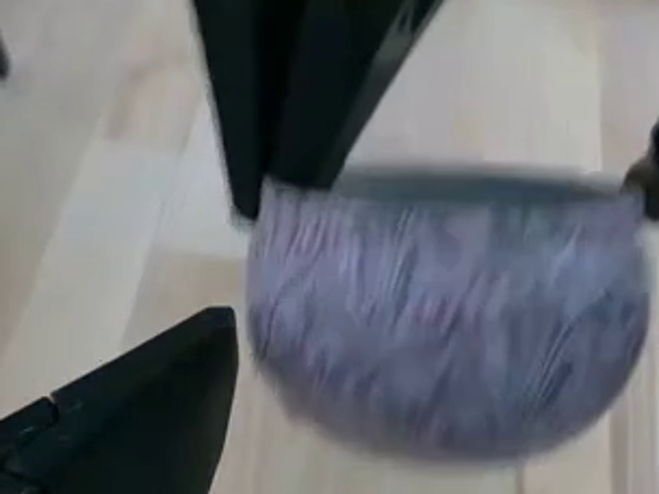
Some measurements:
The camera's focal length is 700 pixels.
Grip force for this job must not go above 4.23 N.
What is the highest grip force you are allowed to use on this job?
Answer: The highest grip force I may use is 4.23 N.
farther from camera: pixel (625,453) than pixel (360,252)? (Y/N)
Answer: Y
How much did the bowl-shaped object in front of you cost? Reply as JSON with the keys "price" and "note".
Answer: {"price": null, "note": "I can't tell the price from the photo."}
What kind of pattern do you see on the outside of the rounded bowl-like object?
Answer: Streaky purple-grey with pinkish and dark marks
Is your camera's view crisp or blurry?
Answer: The view is blurry, with the bowl-like object looking smeared and soft.
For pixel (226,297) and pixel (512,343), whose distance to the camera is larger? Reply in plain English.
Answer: As for pixel (226,297) and pixel (512,343), the farther away is pixel (226,297).
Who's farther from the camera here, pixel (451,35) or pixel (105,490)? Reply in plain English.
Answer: Depth comparison of pixel (451,35) and pixel (105,490): the farther is pixel (451,35).
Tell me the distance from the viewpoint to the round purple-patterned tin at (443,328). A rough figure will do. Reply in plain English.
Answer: Relative to the camera, the round purple-patterned tin at (443,328) sits at a depth of 9 centimeters.
